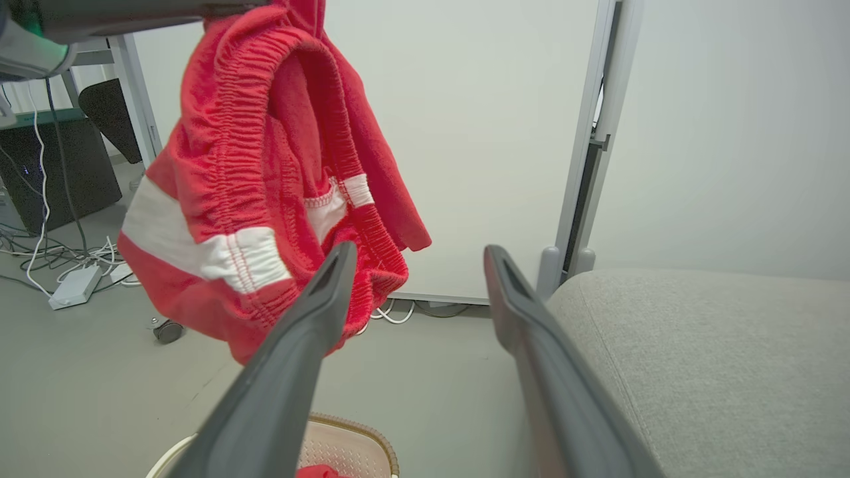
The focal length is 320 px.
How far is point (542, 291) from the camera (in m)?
0.81
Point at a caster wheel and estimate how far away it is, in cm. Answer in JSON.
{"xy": [169, 330], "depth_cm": 79.5}
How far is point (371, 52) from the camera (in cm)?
63.5
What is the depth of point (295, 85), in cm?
14.7
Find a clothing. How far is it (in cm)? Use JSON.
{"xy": [299, 131], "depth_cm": 15.1}
